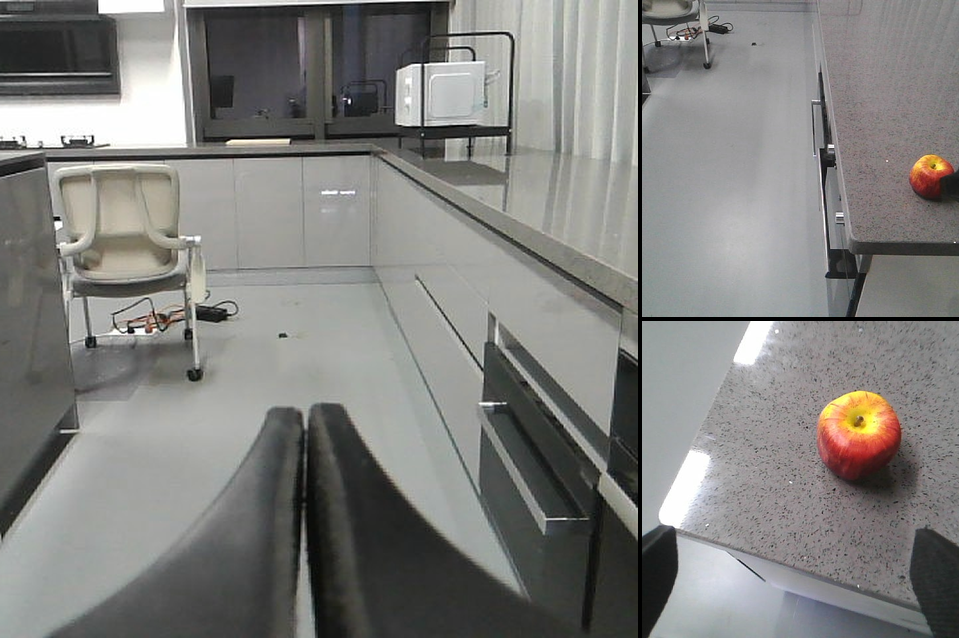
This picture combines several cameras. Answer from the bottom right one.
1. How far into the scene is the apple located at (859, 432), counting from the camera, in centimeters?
25.6 centimeters
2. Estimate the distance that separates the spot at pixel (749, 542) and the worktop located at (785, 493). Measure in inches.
2.1 inches
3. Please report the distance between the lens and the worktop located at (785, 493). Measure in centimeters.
29.9 centimeters
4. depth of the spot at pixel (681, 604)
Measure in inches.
42.9 inches
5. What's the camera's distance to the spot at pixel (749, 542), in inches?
11.1 inches
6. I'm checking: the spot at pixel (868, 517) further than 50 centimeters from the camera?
No
